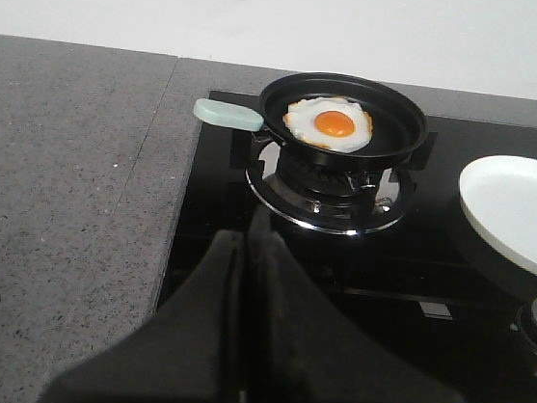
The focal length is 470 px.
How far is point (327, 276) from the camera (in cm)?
40.7
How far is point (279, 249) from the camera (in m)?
0.11
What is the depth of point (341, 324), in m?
0.08
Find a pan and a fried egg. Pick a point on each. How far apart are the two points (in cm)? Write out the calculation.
Pan: pixel (400, 125), depth ≈ 48.7 cm
Fried egg: pixel (334, 124), depth ≈ 46.2 cm
Gap in the image plane ≈ 7.2 cm
Depth gap = 48.7 - 46.2 = 2.5 cm
Straight-line distance = √(gap in the image plane² + depth gap²) = √(7.2² + 2.5²) = 7.6 cm
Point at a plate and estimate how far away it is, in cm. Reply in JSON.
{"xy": [509, 193], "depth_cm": 52.1}
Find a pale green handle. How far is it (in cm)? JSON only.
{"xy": [216, 113], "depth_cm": 38.2}
